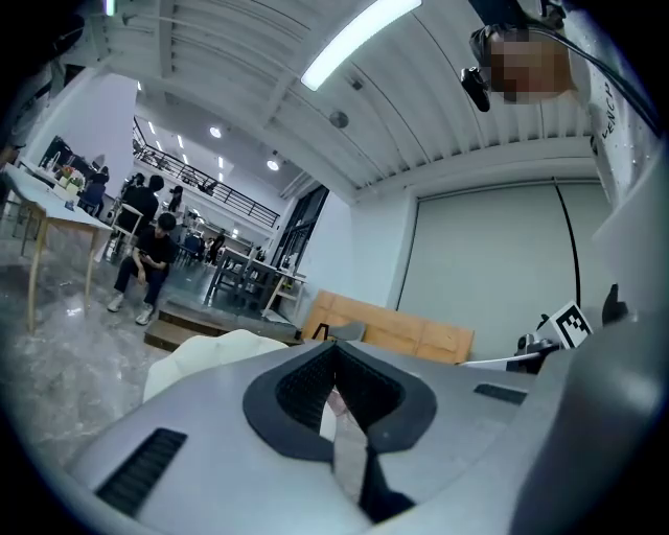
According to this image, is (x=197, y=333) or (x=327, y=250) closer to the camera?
(x=197, y=333)

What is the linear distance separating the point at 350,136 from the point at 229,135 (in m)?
6.897

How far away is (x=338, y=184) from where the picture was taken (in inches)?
98.35

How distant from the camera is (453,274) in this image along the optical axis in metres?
1.345

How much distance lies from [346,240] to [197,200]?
6845 mm

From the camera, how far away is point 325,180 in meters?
2.387

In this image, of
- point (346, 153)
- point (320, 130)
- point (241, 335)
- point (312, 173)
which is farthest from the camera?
point (312, 173)

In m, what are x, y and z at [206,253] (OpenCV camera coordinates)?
(-5.223, -0.460, 5.541)

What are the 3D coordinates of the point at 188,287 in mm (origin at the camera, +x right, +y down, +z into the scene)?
(-2113, 345, 1840)

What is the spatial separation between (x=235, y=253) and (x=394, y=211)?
91.90 inches

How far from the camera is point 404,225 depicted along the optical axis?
1.796m

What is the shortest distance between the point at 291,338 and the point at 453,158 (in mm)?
3079

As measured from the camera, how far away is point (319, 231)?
3.407 meters

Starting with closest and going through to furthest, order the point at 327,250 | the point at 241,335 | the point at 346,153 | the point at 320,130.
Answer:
1. the point at 241,335
2. the point at 320,130
3. the point at 346,153
4. the point at 327,250

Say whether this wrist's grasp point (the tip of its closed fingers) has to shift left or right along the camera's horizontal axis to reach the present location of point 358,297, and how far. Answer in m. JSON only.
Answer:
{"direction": "right", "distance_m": 0.305}

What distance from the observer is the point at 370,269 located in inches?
76.32

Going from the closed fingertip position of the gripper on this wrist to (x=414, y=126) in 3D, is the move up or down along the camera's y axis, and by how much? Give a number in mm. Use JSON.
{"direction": "up", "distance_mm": 1560}

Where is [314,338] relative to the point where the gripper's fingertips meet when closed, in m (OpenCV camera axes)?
(-0.207, 0.742, 1.498)

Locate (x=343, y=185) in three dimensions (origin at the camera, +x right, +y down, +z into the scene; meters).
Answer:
(0.186, -1.362, 2.550)

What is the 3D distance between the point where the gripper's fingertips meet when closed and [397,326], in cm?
145.8

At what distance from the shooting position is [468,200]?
4.645 feet

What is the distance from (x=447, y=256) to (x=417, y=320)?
767mm

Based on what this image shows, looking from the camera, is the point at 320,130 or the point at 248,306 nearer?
the point at 320,130

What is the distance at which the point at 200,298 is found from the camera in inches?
66.81

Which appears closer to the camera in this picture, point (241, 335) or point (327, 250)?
point (241, 335)

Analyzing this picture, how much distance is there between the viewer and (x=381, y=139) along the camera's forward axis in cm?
160.3

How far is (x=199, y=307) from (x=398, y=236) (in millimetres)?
2523
